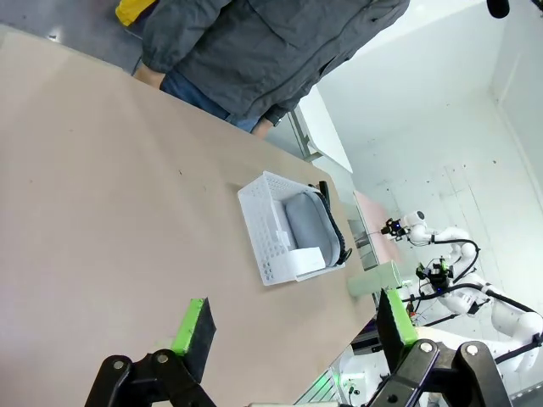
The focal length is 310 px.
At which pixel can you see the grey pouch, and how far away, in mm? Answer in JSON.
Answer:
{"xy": [305, 222], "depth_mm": 721}

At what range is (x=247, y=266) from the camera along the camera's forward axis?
0.541 meters

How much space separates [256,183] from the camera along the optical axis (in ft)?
1.896

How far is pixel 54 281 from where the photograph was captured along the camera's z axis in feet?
0.822

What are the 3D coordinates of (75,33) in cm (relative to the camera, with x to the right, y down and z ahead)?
(-121.6, -108.2, 140.7)

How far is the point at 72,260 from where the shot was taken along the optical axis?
0.277 meters

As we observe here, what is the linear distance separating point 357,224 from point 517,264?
1.902 meters

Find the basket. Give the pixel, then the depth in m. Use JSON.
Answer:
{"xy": [267, 233], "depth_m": 0.557}

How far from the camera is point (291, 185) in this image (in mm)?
689

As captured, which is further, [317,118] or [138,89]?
[317,118]

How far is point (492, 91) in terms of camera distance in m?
2.618

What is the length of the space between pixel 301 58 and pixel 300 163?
15.79 inches

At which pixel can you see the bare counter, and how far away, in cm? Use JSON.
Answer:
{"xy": [103, 170], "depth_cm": 35.4}

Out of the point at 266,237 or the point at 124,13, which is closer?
the point at 266,237

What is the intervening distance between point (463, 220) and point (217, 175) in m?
2.992

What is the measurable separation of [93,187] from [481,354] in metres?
0.391

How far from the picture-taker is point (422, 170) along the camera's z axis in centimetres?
304.3

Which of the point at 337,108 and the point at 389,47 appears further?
the point at 337,108

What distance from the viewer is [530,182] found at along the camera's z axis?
234.4cm

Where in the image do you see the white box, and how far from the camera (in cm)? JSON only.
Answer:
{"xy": [310, 260], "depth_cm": 58.6}

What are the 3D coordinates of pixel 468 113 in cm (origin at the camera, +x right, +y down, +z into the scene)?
(217.9, -104.9, 280.0)
